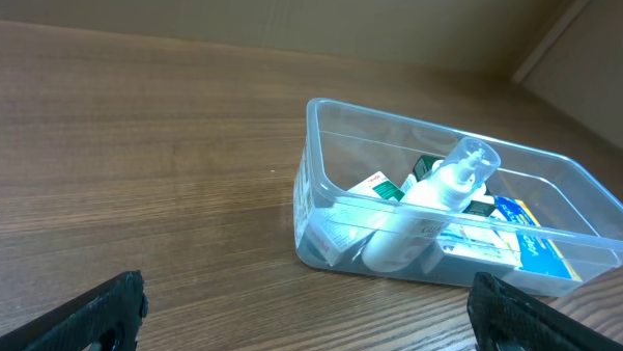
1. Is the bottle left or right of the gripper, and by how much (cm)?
10.4 cm right.
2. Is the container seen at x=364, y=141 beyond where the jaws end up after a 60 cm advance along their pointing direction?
No.
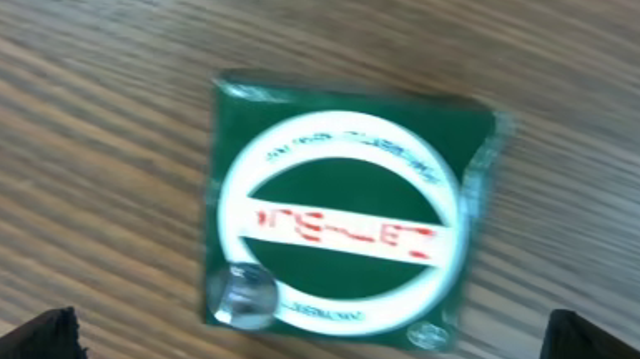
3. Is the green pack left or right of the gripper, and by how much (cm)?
0.9 cm right.
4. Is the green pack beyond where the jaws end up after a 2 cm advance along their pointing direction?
Yes.
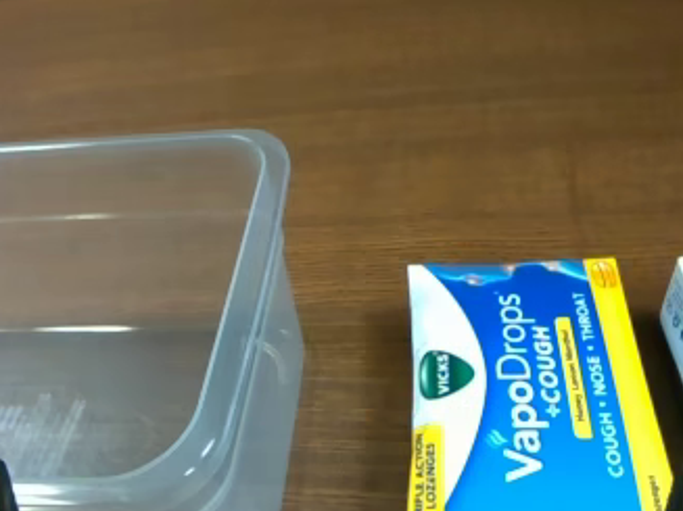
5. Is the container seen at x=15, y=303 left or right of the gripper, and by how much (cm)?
15.7 cm left.
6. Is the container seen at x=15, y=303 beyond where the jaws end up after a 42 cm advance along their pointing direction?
No.
